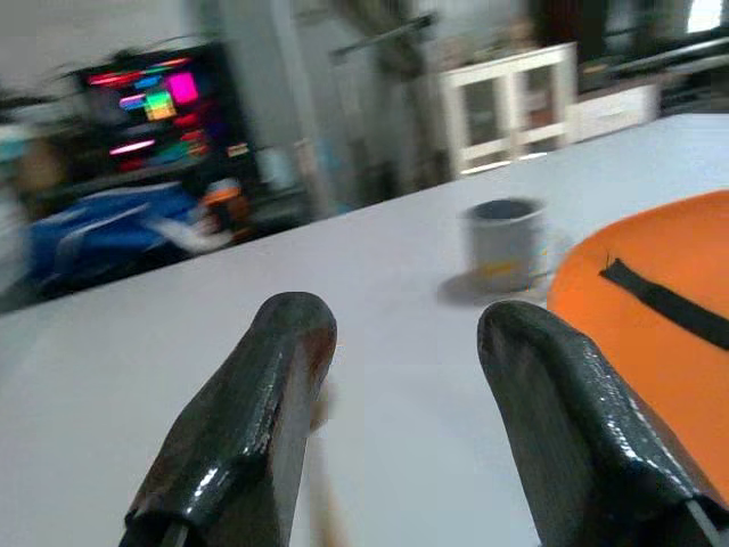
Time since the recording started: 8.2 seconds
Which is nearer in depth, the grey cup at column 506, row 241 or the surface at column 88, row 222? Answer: the grey cup at column 506, row 241
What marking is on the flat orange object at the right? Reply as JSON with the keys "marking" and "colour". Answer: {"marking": "strip", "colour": "black"}
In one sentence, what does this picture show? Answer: It shows a gripper's two black fingers above a white table that holds a grey mug and a flat orange object, in a cluttered room.
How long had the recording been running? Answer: 8.2 seconds
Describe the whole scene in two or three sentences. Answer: Two shiny black gripper fingers reach over a white tabletop, with a grey mug and part of a flat orange object with a black strip to the right. The blurry background has a screen glowing with bright colours, something blue below it, and a white cabinet.
